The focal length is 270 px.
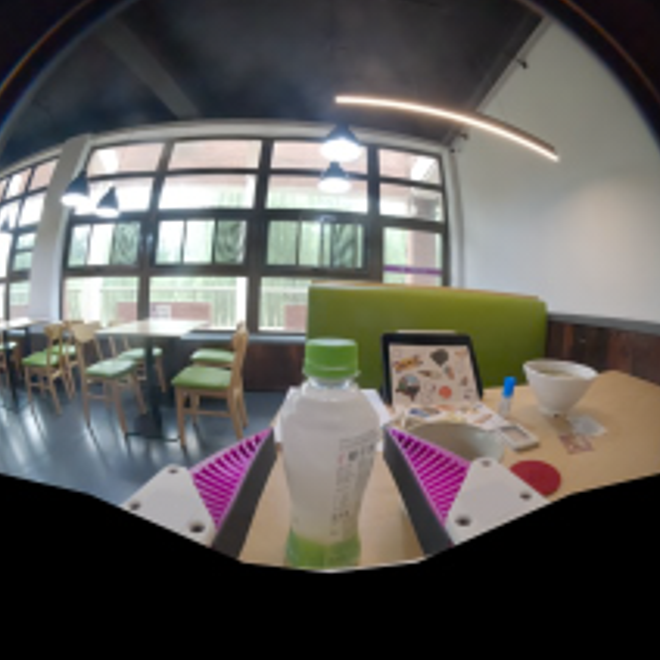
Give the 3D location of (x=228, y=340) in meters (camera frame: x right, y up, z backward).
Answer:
(-1.010, -0.110, -2.598)

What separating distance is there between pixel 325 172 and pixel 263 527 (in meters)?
2.613

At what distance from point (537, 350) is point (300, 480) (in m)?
1.549

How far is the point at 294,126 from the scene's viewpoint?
101.00 inches

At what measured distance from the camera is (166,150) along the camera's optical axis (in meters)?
2.359

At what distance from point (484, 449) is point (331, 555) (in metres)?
0.183

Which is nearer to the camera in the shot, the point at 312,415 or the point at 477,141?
the point at 312,415

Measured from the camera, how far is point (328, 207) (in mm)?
2964

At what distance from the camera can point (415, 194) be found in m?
3.054

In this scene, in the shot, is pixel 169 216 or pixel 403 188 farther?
pixel 403 188

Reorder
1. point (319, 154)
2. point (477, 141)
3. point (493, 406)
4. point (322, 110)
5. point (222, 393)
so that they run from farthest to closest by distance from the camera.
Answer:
point (319, 154) → point (322, 110) → point (477, 141) → point (222, 393) → point (493, 406)

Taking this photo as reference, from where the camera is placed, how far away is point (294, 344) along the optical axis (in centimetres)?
282.7

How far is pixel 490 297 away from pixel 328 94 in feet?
8.760

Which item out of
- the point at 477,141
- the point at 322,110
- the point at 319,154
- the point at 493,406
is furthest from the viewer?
the point at 319,154

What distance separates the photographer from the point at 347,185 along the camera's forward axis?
2.255 metres

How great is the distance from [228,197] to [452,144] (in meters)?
2.869

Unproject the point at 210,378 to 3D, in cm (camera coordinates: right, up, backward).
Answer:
(-79.1, -32.0, -166.3)

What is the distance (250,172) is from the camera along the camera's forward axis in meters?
2.757

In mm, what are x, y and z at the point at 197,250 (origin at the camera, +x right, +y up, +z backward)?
(-1507, 899, -2754)

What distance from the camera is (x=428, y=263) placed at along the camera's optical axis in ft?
10.330

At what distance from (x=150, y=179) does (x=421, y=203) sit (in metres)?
3.441

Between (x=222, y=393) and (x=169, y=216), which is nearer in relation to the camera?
(x=222, y=393)

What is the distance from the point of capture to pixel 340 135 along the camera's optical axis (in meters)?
1.616
